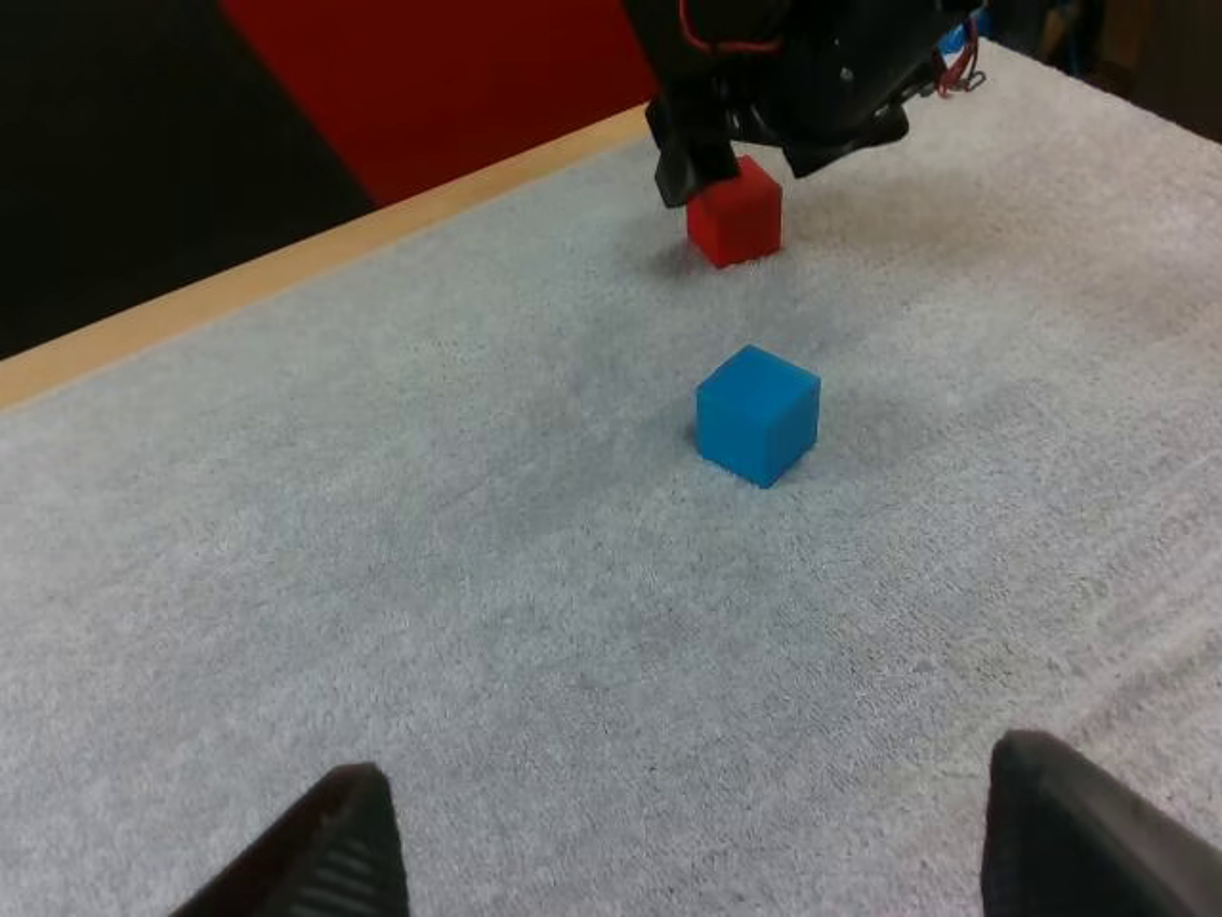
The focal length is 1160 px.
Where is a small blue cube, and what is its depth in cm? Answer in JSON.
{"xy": [757, 405], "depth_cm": 46.6}
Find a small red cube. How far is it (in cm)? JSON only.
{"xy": [732, 214], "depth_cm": 58.8}
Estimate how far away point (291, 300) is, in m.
0.619
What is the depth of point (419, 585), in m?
0.472
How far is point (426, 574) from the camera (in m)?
0.476
